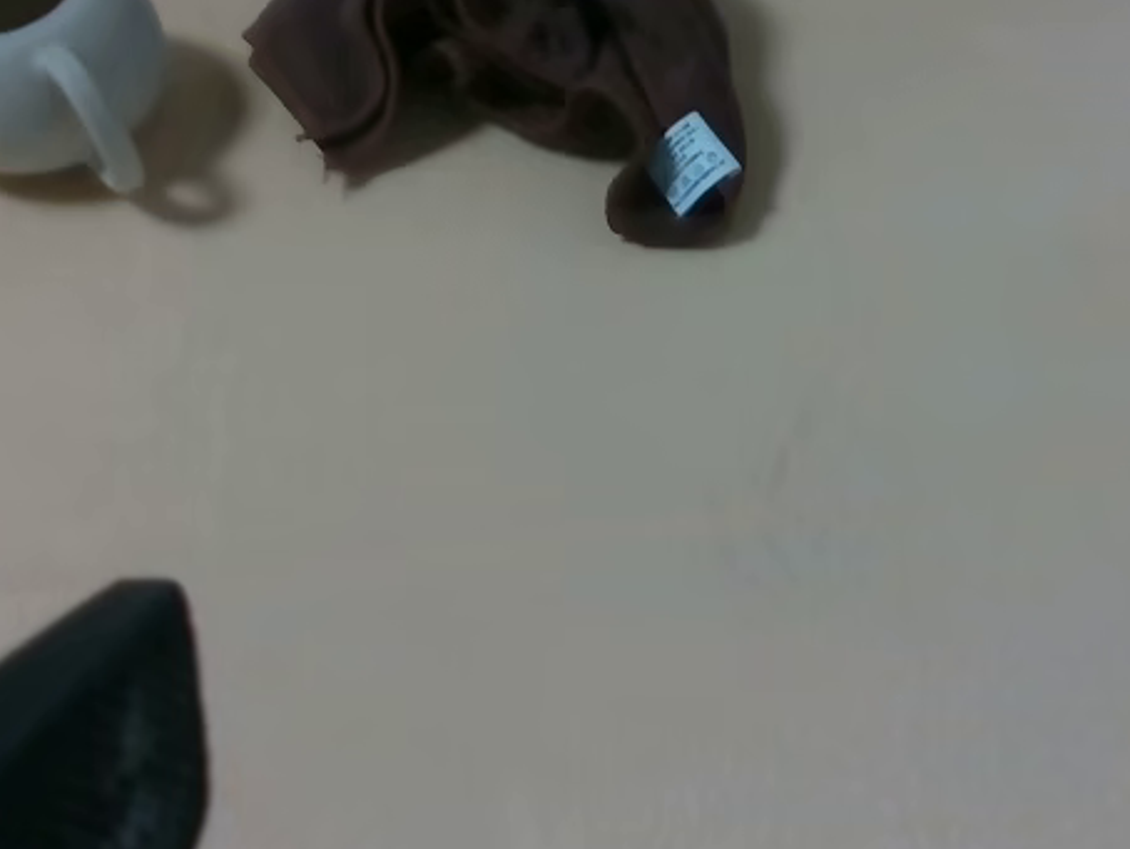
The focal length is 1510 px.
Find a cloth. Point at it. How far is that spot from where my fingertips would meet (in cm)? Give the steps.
Where the fingertips would meet: pixel (760, 665), depth ≈ 12.0 cm
Cloth: pixel (513, 26), depth ≈ 52.3 cm
Forward = object depth − fingertip depth = 52.3 − 12.0 = 40.3 cm
Right of the fingertips ≈ -7.7 cm
Down from the fingertips ≈ -12.0 cm
Total distance = √(forward² + right² + down²) = √(40.3² + (-7.7)² + (-12.0)²) = 42.7 cm
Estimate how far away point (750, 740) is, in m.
0.395
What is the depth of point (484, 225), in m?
0.514
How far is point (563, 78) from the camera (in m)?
0.516
